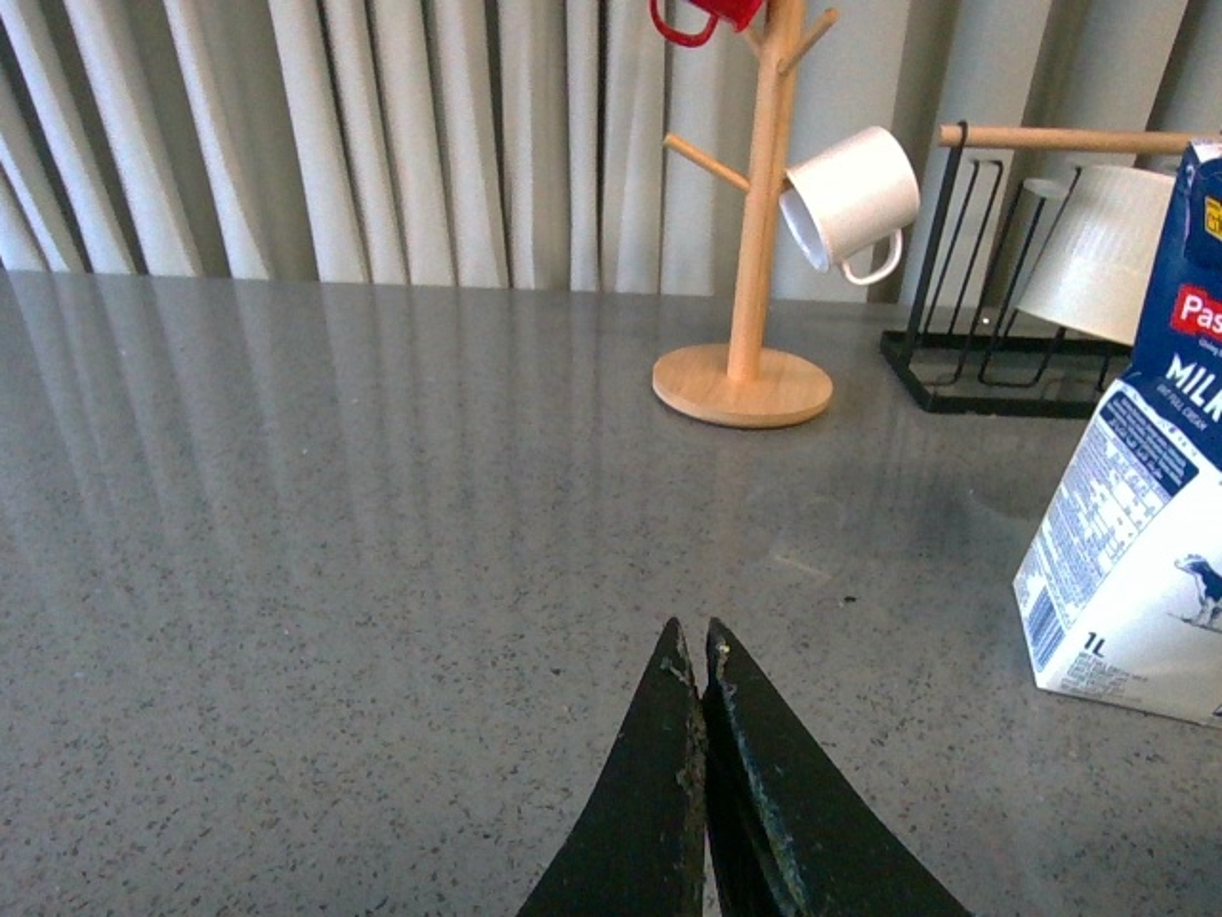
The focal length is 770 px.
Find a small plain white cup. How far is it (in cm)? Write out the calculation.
Location: (852, 197)
Endpoints: (796, 242), (918, 182)
Apparent size = sqrt((918 - 796)**2 + (242 - 182)**2) = 136 px
Actual size ~ 8.7 cm
Distance = focal length * actual size / apparent size = 770 * 8.7 / 136 = 49.3 cm
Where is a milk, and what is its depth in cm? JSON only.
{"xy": [1138, 478], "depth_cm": 27.3}
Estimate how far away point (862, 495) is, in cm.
43.3
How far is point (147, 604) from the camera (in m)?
0.331
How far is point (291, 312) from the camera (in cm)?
69.3
